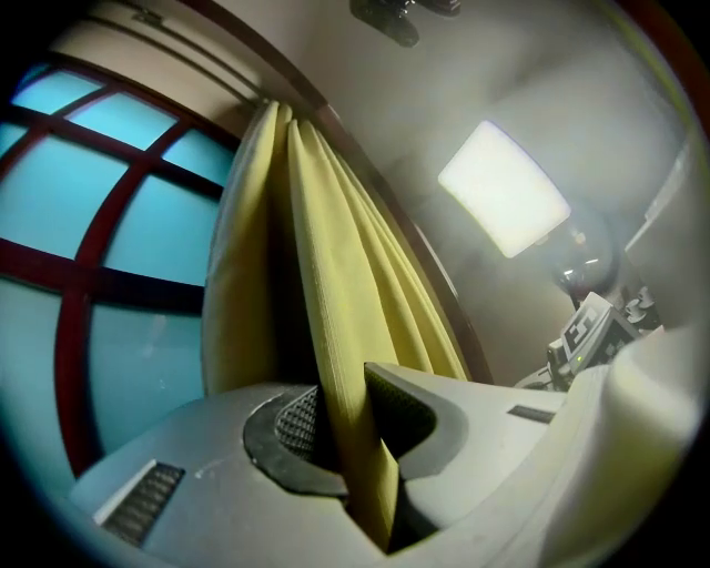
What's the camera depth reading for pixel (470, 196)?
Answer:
485 millimetres
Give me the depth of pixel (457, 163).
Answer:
458 millimetres
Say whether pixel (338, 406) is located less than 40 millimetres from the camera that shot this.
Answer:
no
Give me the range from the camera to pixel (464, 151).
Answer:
423 millimetres
